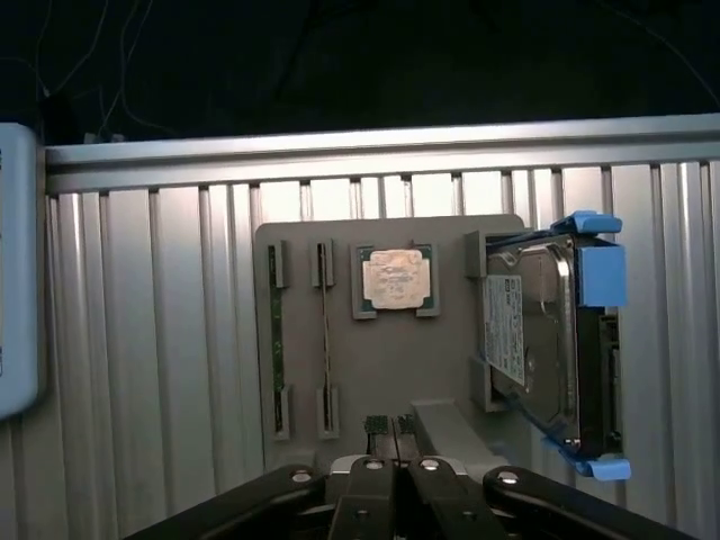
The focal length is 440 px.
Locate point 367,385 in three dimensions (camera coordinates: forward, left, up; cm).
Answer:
(34.1, -0.7, -8.4)

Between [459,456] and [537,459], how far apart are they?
0.153 m

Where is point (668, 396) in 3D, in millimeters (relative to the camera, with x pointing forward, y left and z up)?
(350, -248, -97)

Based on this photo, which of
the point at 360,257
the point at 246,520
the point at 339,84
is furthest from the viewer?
the point at 339,84

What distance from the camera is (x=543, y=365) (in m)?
0.220

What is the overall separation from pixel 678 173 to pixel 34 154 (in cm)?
49.8

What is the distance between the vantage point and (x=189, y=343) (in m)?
0.347

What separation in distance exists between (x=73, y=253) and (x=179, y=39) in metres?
1.071

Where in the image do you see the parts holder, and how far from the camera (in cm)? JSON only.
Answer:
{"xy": [371, 378], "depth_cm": 34.1}

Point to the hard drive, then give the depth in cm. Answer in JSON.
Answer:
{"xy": [539, 350], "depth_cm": 22.4}

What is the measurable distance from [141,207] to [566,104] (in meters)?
1.173

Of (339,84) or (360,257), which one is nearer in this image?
(360,257)

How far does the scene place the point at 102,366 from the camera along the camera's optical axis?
0.347 m

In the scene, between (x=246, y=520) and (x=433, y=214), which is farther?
(x=433, y=214)

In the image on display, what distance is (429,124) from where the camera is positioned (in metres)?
1.158

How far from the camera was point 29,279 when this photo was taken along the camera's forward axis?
12.40 inches

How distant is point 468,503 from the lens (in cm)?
8.5

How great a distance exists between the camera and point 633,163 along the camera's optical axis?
0.352 meters

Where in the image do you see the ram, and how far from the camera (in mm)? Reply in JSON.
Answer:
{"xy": [275, 338], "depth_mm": 333}

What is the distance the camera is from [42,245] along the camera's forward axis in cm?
32.8
